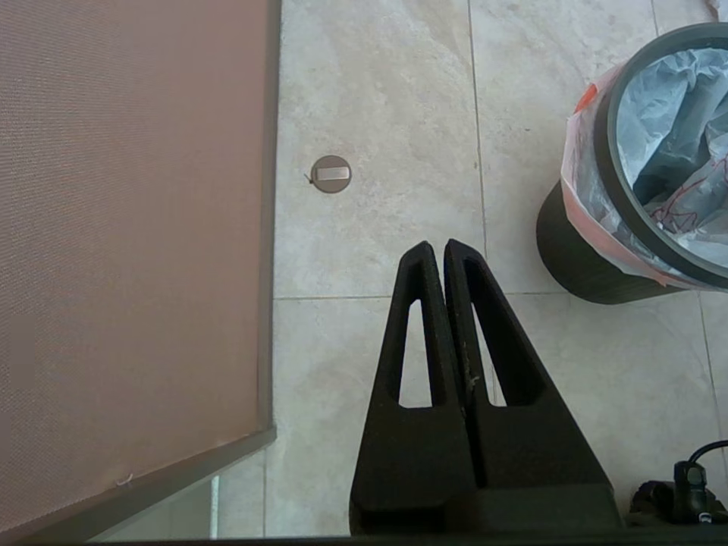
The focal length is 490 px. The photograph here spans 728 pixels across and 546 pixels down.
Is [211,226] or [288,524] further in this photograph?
[288,524]

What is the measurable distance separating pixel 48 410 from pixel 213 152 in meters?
0.289

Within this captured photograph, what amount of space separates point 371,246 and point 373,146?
157 mm

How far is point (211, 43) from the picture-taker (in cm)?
52.2

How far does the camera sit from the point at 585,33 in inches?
30.34

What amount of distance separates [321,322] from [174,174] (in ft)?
1.019

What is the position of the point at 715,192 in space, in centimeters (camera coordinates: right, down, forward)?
(39.0, -9.0, 51.9)

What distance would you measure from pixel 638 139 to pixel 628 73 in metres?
0.065

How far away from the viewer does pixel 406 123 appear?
75.1 centimetres

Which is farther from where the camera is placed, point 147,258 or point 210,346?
point 210,346

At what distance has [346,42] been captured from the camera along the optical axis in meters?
0.795

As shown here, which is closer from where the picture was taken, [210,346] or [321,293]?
[210,346]

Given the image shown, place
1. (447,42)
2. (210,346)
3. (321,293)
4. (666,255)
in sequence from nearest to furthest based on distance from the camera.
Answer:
(666,255) < (210,346) < (321,293) < (447,42)

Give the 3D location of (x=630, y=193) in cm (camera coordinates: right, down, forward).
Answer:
(22.9, -6.8, 40.8)

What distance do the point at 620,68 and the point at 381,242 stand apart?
14.48 inches

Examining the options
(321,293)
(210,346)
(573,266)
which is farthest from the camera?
(321,293)

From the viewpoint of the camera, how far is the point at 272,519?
62.5cm

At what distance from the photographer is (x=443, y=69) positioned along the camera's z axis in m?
0.769

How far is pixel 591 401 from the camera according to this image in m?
0.640

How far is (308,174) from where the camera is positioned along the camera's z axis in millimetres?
738

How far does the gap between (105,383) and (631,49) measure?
852mm

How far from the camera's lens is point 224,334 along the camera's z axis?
0.512 m

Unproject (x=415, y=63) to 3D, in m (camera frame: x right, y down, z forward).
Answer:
(0.082, -0.330, 0.775)
